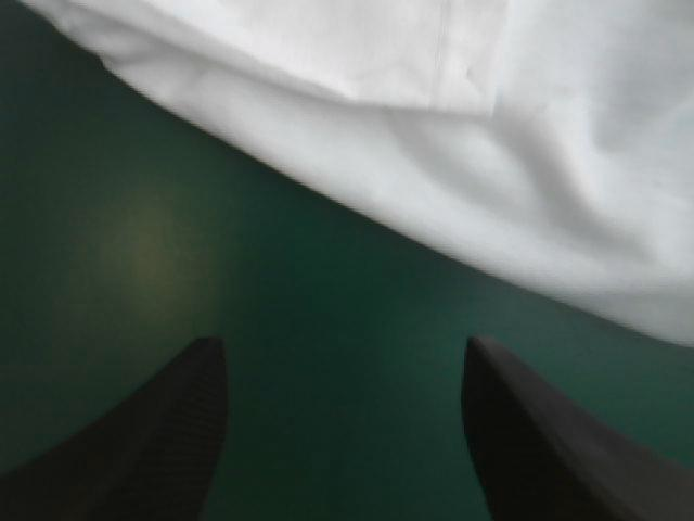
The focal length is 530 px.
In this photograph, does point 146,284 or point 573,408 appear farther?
point 146,284

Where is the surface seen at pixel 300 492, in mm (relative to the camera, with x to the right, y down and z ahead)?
(-17, 103, 216)

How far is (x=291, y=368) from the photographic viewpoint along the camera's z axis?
211 millimetres

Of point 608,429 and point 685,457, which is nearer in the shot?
point 608,429

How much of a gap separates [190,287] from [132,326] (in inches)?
1.11

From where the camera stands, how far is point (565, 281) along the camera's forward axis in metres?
0.18

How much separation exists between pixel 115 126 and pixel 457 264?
0.464 feet

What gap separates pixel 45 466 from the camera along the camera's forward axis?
70mm

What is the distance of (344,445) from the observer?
0.21 meters

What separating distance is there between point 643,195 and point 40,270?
0.22 m

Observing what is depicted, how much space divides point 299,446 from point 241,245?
0.08m

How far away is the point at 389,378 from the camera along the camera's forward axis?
210 millimetres

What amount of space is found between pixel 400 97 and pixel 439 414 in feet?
0.40

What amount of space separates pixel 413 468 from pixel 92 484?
0.17 m

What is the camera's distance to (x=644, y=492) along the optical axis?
2.52 inches

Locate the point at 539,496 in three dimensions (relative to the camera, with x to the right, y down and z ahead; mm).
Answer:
(29, 39, 80)

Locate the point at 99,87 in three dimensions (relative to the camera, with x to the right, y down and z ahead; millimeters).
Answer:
(-93, -56, 208)

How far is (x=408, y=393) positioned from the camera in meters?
0.21

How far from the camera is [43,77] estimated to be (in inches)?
8.21

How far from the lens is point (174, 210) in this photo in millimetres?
209

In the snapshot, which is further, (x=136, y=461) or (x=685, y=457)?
(x=685, y=457)
